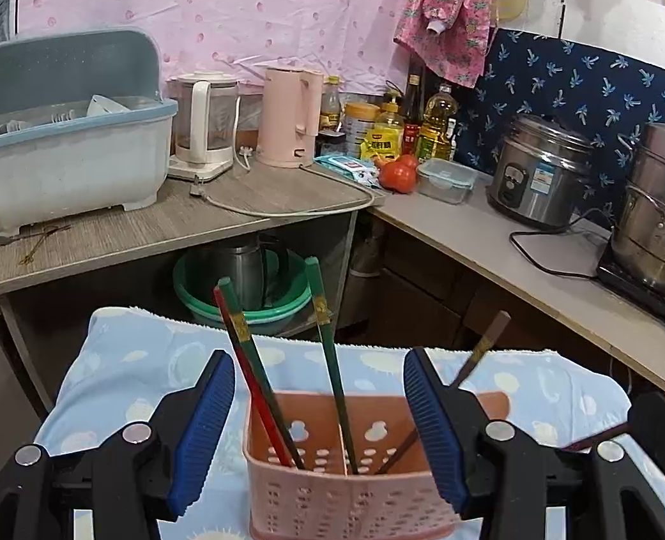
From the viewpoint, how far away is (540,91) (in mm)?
1007

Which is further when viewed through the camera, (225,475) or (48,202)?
(48,202)

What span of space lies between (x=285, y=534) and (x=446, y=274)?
2.442 feet

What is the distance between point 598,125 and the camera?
0.903 meters

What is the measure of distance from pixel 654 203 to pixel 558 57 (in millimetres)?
628

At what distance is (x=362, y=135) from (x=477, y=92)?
0.498 m

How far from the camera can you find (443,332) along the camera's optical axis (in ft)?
3.162

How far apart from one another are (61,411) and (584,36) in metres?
1.534

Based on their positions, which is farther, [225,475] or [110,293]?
[110,293]

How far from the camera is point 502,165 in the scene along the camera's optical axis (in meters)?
0.922

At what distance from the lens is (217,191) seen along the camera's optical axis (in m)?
0.751

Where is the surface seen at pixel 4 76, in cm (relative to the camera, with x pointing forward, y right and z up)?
(45.7, -59.1, 34.4)

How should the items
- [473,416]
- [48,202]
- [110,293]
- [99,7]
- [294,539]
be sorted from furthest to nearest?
[110,293], [99,7], [48,202], [294,539], [473,416]

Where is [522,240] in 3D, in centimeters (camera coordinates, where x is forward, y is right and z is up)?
(83.8, 44.1, 6.5)

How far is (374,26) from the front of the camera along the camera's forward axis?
1093mm

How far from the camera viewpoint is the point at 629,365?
50.7cm

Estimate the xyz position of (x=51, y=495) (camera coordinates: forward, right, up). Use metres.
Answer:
(0.056, -0.057, -0.048)

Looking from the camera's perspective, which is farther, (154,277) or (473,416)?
(154,277)

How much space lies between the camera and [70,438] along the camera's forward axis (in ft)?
1.003

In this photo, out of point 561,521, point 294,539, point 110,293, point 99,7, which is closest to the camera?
point 294,539

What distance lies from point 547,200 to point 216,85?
0.820m

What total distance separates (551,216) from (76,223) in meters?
1.045

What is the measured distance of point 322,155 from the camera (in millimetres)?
1042
